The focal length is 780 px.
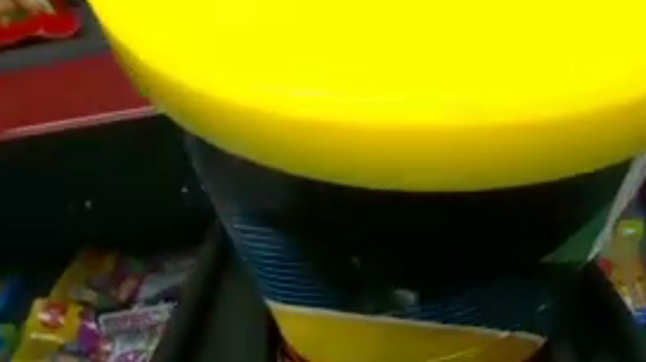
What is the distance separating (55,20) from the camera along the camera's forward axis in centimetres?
48.2

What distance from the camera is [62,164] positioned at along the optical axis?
0.90 metres

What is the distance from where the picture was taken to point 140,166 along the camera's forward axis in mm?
898

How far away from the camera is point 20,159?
0.89m

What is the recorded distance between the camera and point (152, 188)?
0.92 metres

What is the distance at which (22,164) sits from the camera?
0.90 m

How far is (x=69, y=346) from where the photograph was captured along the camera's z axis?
2.743 ft

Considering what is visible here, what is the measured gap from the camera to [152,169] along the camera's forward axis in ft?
2.95

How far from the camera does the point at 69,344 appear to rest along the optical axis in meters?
0.84
